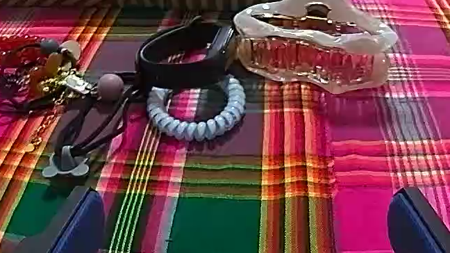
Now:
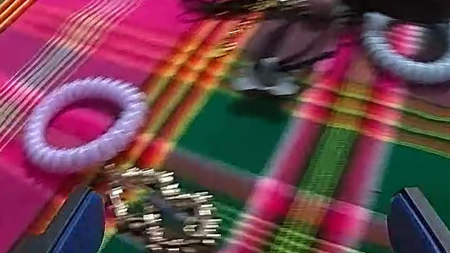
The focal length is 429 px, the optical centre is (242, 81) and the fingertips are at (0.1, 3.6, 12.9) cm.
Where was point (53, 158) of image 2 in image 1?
out of view
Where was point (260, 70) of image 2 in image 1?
[61, 157]
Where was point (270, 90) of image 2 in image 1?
[71, 173]
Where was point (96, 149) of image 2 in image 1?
out of view
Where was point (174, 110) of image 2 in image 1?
[0, 204]
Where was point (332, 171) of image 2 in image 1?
[130, 230]
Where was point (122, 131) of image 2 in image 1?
out of view
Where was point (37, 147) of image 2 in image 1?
out of view
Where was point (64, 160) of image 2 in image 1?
out of view
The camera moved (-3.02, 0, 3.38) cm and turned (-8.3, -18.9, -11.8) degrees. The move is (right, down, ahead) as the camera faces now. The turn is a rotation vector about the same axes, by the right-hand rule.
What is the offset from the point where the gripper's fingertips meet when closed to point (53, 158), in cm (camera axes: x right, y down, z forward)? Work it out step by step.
Same point in image 1: out of view, so can't triangulate
Depth ≈ 15.2 cm
Right of the camera ≈ -7.3 cm
Down from the camera ≈ 2.9 cm
Offset = (right, down, depth) - fingertips = (-7.3, 2.9, 15.2) - (0.1, 3.6, 12.9) = (-7.4, -0.7, 2.3) cm
Between the fingers? no
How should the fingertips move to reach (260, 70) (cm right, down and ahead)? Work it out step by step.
Same point in image 1: (61, 157)
Lens distortion: too large to triangulate
Depth ≈ 17.6 cm
Right of the camera = (x - centre x) * depth / focal length = (260 - 242) * 17.6 / 429 = 0.7 cm
Down from the camera = (y - centre y) * depth / focal length = (70 - 81) * 17.6 / 429 = -0.5 cm
Offset = (right, down, depth) - fingertips = (0.7, -0.5, 17.6) - (0.1, 3.6, 12.9) = (0.6, -4.1, 4.7) cm
Between the fingers? no
